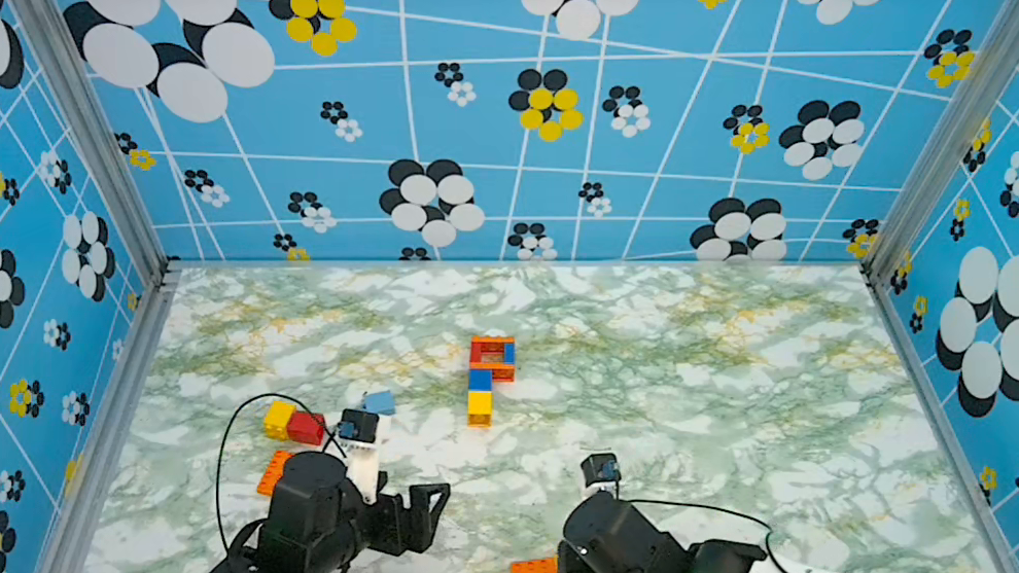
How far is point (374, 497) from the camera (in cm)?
76.3
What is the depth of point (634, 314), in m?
1.17
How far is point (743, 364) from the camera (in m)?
1.10
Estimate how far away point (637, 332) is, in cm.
114.1
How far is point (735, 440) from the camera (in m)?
1.02
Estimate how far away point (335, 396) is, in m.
1.07
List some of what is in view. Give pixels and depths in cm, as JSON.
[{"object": "orange lego plate", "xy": [494, 354], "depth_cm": 110.4}]
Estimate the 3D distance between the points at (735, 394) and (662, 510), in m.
0.22
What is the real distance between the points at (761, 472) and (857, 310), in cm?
35.0
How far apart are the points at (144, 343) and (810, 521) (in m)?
0.97
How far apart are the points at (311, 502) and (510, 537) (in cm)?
35.4
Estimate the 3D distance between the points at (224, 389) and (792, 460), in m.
0.78
